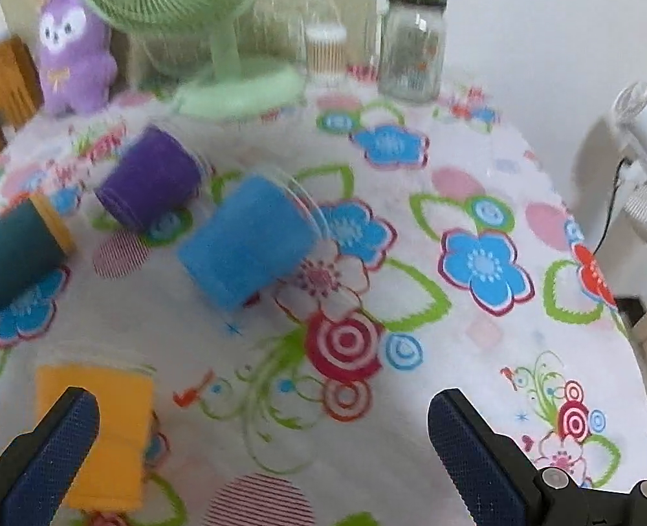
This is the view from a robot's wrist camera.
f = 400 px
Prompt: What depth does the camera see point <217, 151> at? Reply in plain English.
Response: The camera is 39.0 cm from point <217, 151>.

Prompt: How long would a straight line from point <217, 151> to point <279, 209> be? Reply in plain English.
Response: That's roughly 19.3 cm.

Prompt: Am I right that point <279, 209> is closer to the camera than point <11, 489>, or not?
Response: No

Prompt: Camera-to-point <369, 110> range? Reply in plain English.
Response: 44.9 cm.

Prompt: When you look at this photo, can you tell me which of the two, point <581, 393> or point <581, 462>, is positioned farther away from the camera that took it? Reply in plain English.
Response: Point <581, 393> sits farther back.

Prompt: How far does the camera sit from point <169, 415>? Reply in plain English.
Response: It's 21.0 cm away.

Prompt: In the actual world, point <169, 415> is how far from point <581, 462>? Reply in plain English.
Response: Approximately 26.1 cm.

